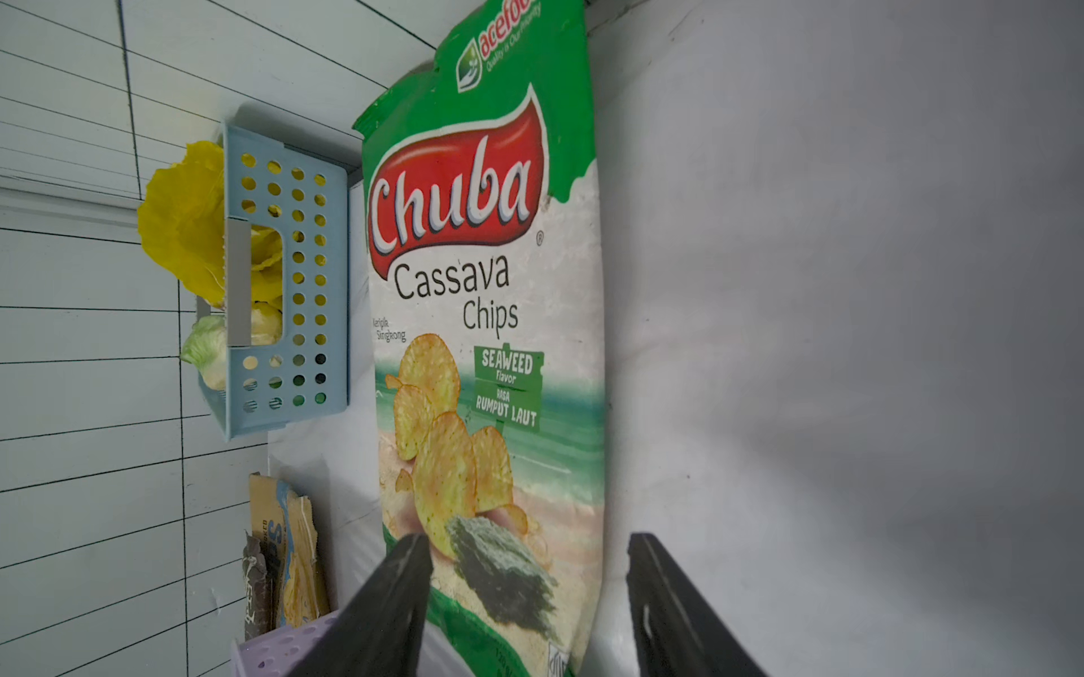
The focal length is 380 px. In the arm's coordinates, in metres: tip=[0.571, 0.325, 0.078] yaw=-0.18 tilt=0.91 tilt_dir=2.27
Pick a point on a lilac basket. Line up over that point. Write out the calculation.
Lilac basket: at (272, 652)
Where the gripper would land: (641, 499)
Error right in the picture ≈ -0.230 m
Error up in the picture ≈ -0.131 m
Picture right, in the arm's axes = (cos(yaw), sin(yaw)) = (cos(-0.18), sin(-0.18)) = (0.984, -0.179)
Picture up, in the arm's axes = (-sin(yaw), cos(yaw)) = (0.179, 0.984)
Move = error right * picture right + error up * picture up = -0.230 * (0.984, -0.179) + (-0.131) * (0.179, 0.984) = (-0.250, -0.088) m
Goal = tip + move = (0.571, 0.325) + (-0.250, -0.088) = (0.321, 0.237) m
Length of the move = sqrt((-0.250)^2 + (-0.088)^2) = 0.265 m
Lined up to begin with (within 0.02 m)? 0.265 >= 0.02, so no
